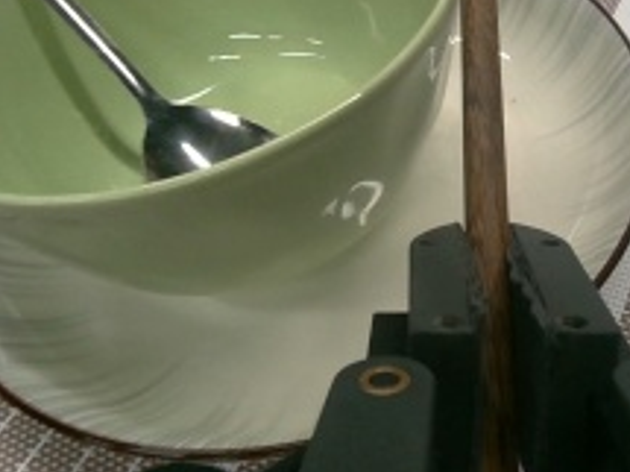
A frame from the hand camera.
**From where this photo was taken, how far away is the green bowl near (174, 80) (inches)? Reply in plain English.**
Maybe 7.8 in.

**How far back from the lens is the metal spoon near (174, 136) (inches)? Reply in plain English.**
Depth: 6.2 in.

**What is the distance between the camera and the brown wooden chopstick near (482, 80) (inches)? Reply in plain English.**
That's 4.2 in.

